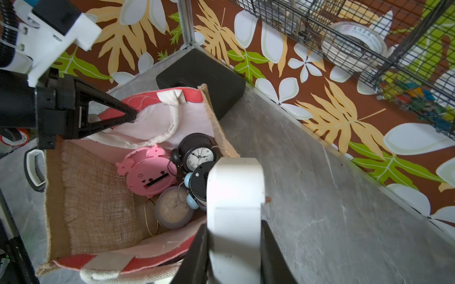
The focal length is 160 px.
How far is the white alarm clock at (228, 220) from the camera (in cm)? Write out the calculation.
True size ≈ 2.7 cm
Opposite edges: (206, 220), (261, 220)
Size in the image = 261 - 206 = 55 px
Distance from the camera = focal length × true size / size in the image = 160 × 2.7 / 55 = 7.9 cm
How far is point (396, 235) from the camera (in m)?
0.403
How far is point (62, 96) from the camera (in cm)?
16.7
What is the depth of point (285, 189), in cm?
43.7
